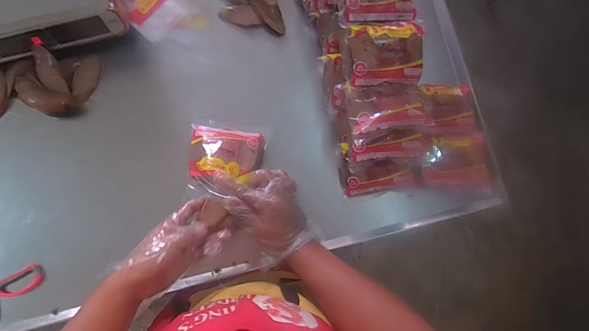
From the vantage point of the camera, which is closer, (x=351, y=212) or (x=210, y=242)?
(x=210, y=242)

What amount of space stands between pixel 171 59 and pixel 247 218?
366mm

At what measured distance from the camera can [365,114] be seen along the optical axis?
0.516 metres

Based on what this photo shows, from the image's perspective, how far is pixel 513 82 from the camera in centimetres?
149.2

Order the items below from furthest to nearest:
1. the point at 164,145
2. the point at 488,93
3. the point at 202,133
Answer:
the point at 488,93 > the point at 164,145 > the point at 202,133

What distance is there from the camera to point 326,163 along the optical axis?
2.087 ft

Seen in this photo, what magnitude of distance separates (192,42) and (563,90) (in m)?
1.603

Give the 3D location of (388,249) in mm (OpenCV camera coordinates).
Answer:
(411, 370, 1382)

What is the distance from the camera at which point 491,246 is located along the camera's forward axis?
1.436 meters

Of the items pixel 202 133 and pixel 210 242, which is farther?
pixel 202 133

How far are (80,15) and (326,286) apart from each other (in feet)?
2.009

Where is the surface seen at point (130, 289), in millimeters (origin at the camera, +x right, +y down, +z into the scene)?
(-225, 171, 434)

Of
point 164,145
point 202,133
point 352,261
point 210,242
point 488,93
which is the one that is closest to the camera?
point 210,242

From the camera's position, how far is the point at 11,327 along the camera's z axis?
579mm

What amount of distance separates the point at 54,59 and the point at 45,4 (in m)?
0.094

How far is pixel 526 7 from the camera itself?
4.440 ft

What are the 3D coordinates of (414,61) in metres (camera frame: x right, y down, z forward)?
(0.194, -0.168, 0.512)

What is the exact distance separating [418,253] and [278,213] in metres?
1.045

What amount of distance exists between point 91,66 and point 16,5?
13.3 centimetres

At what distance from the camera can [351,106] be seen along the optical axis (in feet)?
1.737

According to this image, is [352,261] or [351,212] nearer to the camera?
[351,212]

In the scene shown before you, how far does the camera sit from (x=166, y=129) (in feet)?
2.214

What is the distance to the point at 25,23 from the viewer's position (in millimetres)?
536
